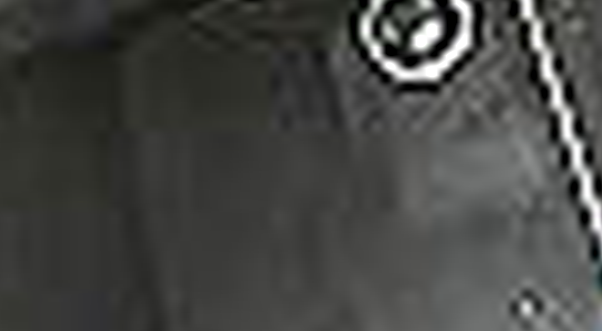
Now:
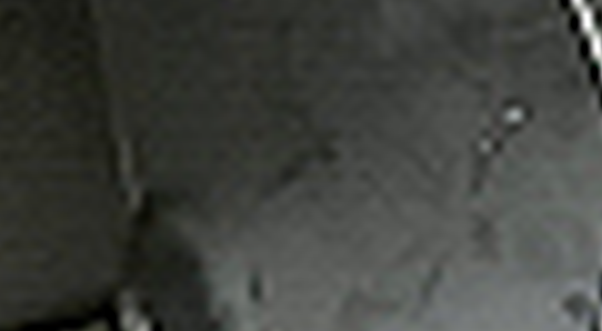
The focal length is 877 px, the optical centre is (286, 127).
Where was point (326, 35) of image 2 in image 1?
[354, 215]
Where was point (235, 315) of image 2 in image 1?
out of view
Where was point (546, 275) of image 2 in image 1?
out of view
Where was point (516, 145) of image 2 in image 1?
out of view
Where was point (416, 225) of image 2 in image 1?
out of view
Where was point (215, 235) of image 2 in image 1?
out of view
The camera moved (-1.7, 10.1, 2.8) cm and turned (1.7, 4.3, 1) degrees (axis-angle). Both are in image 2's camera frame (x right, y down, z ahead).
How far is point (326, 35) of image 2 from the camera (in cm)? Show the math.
Match in image 1: (354, 215)
Lens distortion: small
Without the rotation = (354, 215) rotated by (-1.7, -4.3, -1) degrees = (290, 240)
Disparity in y = 240 - 35 = 205 px
Pixels from centre = 240 - 127 = 113 px
Depth = (focal length × move down - pixels from centre × move ahead) / disparity = (877 × 10.1 - 113 × 2.8) / 205 = (8857.7 - 316.4) / 205 = 8541.3 / 205 = 41.7 cm
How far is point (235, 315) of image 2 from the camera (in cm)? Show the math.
Match in image 1: out of view, so can't triangulate
Depth by eye ≈ 40.2 cm
